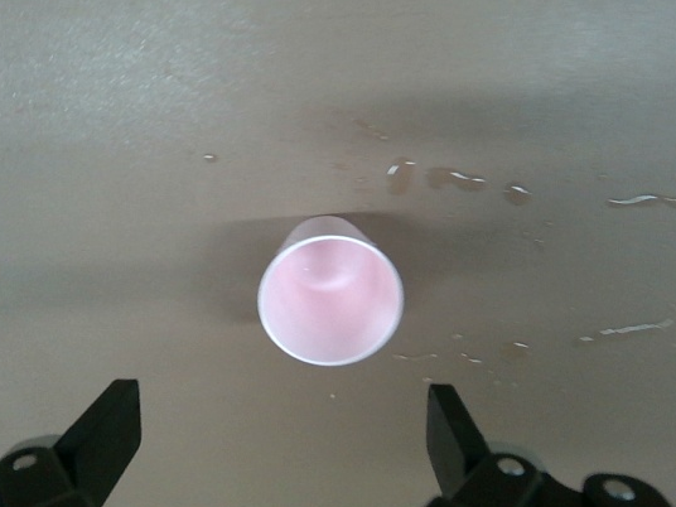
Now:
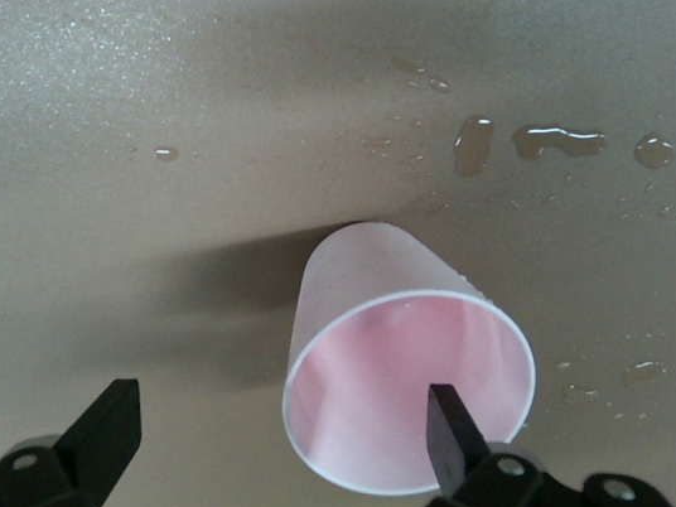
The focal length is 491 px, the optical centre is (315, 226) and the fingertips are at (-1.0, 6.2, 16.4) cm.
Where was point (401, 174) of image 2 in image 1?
[354, 188]
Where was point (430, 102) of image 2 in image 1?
[376, 146]
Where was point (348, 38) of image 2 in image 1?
[329, 103]
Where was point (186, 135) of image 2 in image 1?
[224, 148]
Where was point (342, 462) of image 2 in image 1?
[286, 337]
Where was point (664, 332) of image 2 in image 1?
[527, 321]
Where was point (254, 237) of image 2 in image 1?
[255, 217]
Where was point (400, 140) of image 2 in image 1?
[355, 167]
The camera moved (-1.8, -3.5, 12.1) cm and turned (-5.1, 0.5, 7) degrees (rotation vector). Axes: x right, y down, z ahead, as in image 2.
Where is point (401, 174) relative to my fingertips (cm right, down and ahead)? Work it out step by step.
Match in image 1: (354, 188)
Lens distortion: small
Without the rotation = (354, 188) rotated by (5.1, -0.5, -7) degrees = (342, 139)
Disparity in x = 342 - 401 = -59 px
Pixels from centre = 342 - 315 = 27 px
Depth = (focal length * move right - pixels from centre * move ahead) / disparity = (491 * (-1.8) - 27 * 12.1) / (-59) = (-883.8 - 326.7) / (-59) = -1210.5 / (-59) = 20.5 cm
Right of the camera = (x - centre x) * depth / focal length = (401 - 315) * 20.5 / 491 = 3.6 cm
Down from the camera = (y - centre y) * depth / focal length = (174 - 226) * 20.5 / 491 = -2.2 cm
Offset = (right, down, depth) - fingertips = (3.6, -2.2, 20.5) - (-1.0, 6.2, 16.4) = (4.6, -8.4, 4.1) cm
Between the fingers? no
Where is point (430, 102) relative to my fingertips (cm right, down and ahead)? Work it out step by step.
Match in image 1: (376, 146)
Lens distortion: small
Without the rotation = (376, 146) rotated by (5.1, -0.5, -7) degrees = (360, 94)
Disparity in x = 360 - 430 = -70 px
Pixels from centre = 360 - 315 = 45 px
Depth = (focal length * move right - pixels from centre * move ahead) / disparity = (491 * (-1.8) - 45 * 12.1) / (-70) = (-883.8 - 544.5) / (-70) = -1428.3 / (-70) = 20.4 cm
Right of the camera = (x - centre x) * depth / focal length = (430 - 315) * 20.4 / 491 = 4.8 cm
Down from the camera = (y - centre y) * depth / focal length = (102 - 226) * 20.4 / 491 = -5.2 cm
Offset = (right, down, depth) - fingertips = (4.8, -5.2, 20.4) - (-1.0, 6.2, 16.4) = (5.8, -11.4, 4.0) cm
Between the fingers? no
